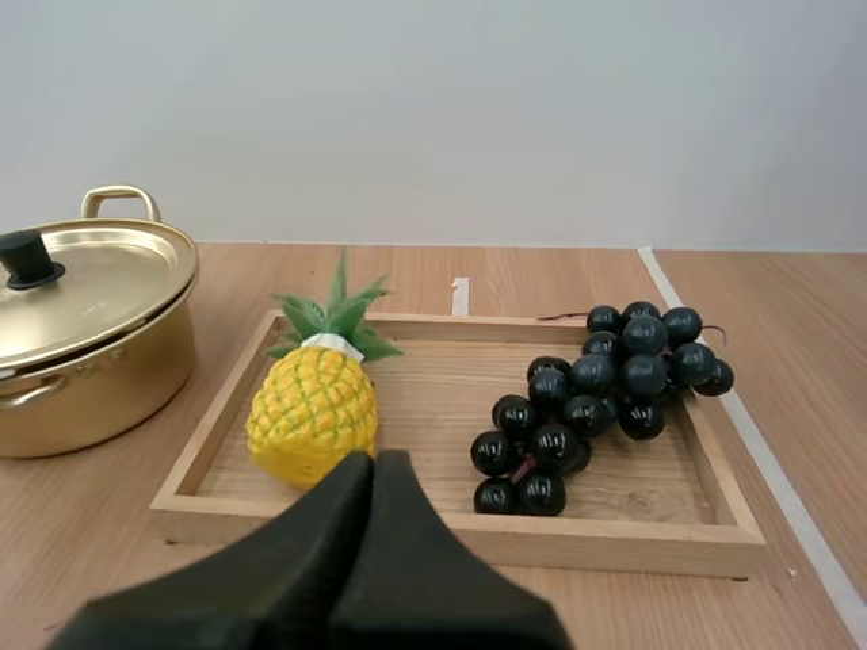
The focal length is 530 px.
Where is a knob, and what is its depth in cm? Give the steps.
Position in the image: (29, 263)
Opposite edges: (22, 230), (39, 286)
Size in pixels = sqrt((39 - 22)^2 + (286 - 230)^2) = 59 px
Actual size: about 3.0 cm
Distance = focal length * actual size / size in pixels = 530 * 3.0 / 59 = 26.9 cm
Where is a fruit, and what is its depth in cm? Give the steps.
Position in the image: (495, 493)
Opposite edges: (474, 496), (515, 496)
Size in pixels = 515 - 474 = 41 px
Actual size: about 1.8 cm
Distance = focal length * actual size / size in pixels = 530 * 1.8 / 41 = 23.3 cm
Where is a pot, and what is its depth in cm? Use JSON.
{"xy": [95, 291], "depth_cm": 28.5}
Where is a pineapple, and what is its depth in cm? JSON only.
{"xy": [314, 416], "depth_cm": 22.3}
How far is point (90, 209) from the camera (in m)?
0.368
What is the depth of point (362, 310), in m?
0.297
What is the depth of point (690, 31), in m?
0.380
